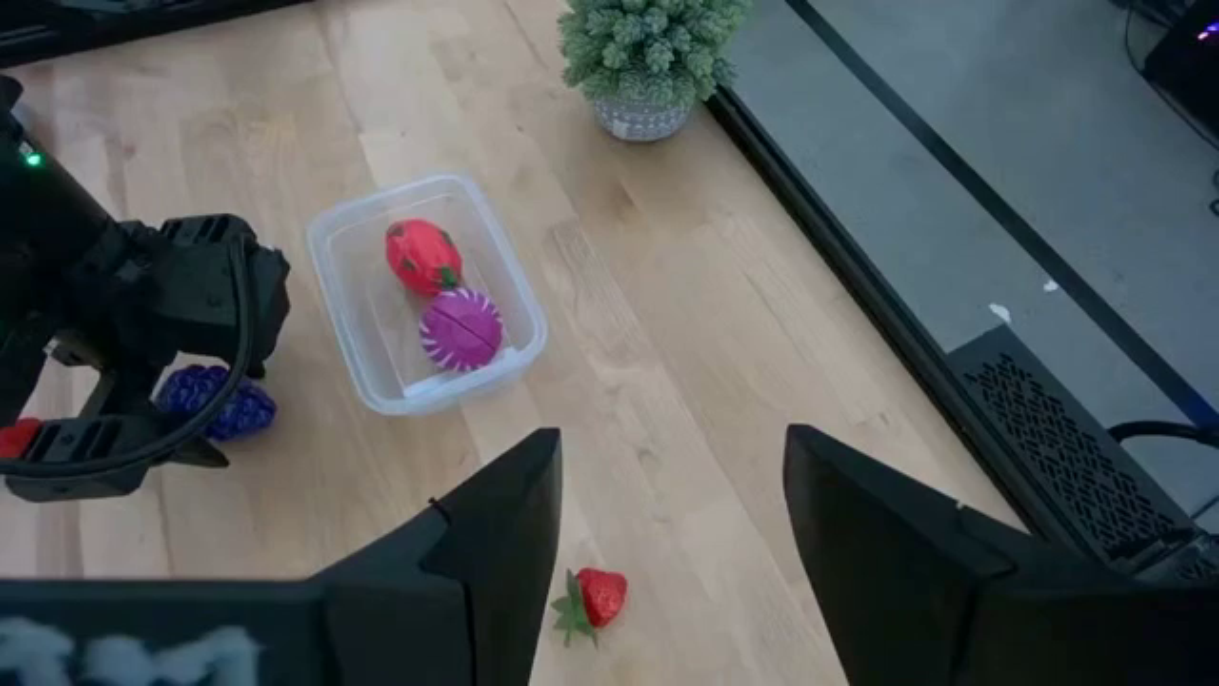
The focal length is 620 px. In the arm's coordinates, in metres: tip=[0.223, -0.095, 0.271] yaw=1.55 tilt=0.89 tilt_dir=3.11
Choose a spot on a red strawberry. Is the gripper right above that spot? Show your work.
Red strawberry: pixel (602, 584)
Spot straight below the gripper: (624, 631)
Offset right in the picture ≈ -0.012 m
Offset up in the picture ≈ 0.022 m
Picture right, in the arm's axes = (cos(yaw), sin(yaw)) = (cos(1.55), sin(1.55)) = (0.021, 1.000)
Picture up, in the arm's axes = (-sin(yaw), cos(yaw)) = (-1.000, 0.021)
Move = offset right * picture right + offset up * picture up = -0.012 * (0.021, 1.000) + 0.022 * (-1.000, 0.021) = (-0.022, -0.012) m
New position = tip + move = (0.223, -0.095) + (-0.022, -0.012) = (0.201, -0.107) m
Length of the move = sqrt((-0.022)^2 + (-0.012)^2) = 0.025 m
Lined up (within 0.02 m)? 0.025 >= 0.02, so no
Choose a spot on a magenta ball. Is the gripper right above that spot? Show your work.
Magenta ball: pixel (459, 324)
Spot straight below the gripper: (624, 631)
Offset right in the picture ≈ -0.107 m
Offset up in the picture ≈ 0.173 m
Picture right, in the arm's axes = (cos(yaw), sin(yaw)) = (cos(1.55), sin(1.55)) = (0.021, 1.000)
Picture up, in the arm's axes = (-sin(yaw), cos(yaw)) = (-1.000, 0.021)
Move = offset right * picture right + offset up * picture up = -0.107 * (0.021, 1.000) + 0.173 * (-1.000, 0.021) = (-0.175, -0.103) m
New position = tip + move = (0.223, -0.095) + (-0.175, -0.103) = (0.048, -0.198) m
Length of the move = sqrt((-0.175)^2 + (-0.103)^2) = 0.203 m
Lined up (within 0.02 m)? 0.203 >= 0.02, so no
